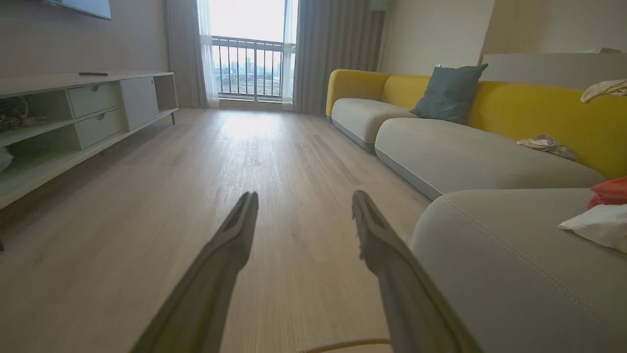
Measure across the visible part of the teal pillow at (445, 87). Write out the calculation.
True size: about 37.2 cm
Endpoints: (429, 81), (473, 98)
Size in pixels = sqrt((473 - 429)^2 + (98 - 81)^2) = 47 px
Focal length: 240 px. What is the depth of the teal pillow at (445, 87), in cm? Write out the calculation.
Depth = focal length * true size / size in pixels = 240 * 37.2 / 47 = 190.0 cm
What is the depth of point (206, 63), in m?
3.26
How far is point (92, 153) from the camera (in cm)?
116.3
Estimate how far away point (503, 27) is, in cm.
196.9
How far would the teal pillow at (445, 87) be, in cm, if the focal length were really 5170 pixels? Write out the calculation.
Depth = focal length * true size / size in pixels = 5170 * 37.2 / 47 = 4092.0 cm
